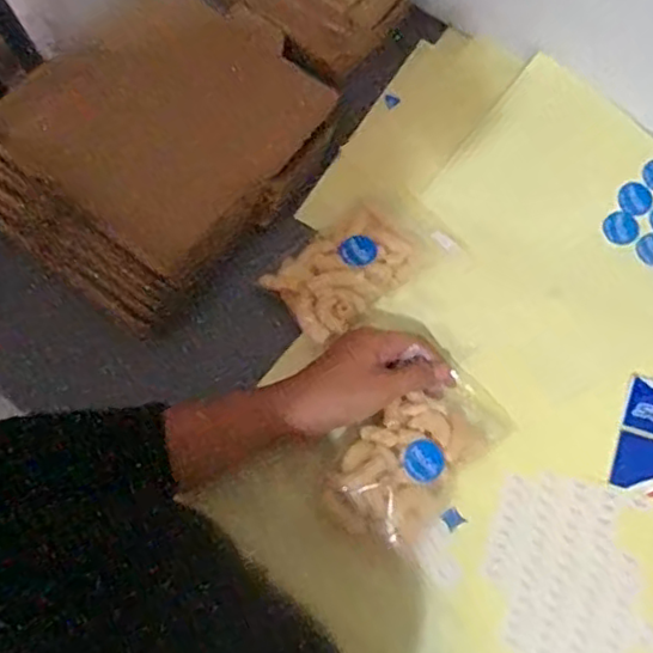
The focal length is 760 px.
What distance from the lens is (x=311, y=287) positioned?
57.7 cm

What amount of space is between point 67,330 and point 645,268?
1.568 ft

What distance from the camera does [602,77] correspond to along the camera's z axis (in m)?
0.665

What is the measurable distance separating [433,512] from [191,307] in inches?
10.55

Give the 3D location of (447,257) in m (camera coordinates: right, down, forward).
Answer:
(0.096, -0.055, 0.599)

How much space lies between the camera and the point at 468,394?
0.563m

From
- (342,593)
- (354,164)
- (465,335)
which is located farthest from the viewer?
(354,164)

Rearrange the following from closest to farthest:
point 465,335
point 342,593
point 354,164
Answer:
point 342,593
point 465,335
point 354,164

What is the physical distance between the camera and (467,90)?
0.660 meters

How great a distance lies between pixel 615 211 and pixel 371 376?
0.837 feet

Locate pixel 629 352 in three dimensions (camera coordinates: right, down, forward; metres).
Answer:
(0.233, 0.020, 0.578)

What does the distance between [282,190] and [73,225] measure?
0.174 meters

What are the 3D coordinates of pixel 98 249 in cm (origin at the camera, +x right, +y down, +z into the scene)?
(-18.9, -6.4, 63.1)

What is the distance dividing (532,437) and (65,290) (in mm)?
396

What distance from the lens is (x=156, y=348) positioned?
0.655m

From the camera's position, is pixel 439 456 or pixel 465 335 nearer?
pixel 439 456

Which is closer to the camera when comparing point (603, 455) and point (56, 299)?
point (603, 455)

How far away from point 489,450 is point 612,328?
0.141m

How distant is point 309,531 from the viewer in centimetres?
52.8

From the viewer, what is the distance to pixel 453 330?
589 millimetres

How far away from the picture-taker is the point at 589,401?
22.35 inches

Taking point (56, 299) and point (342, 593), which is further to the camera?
point (56, 299)

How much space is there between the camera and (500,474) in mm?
551
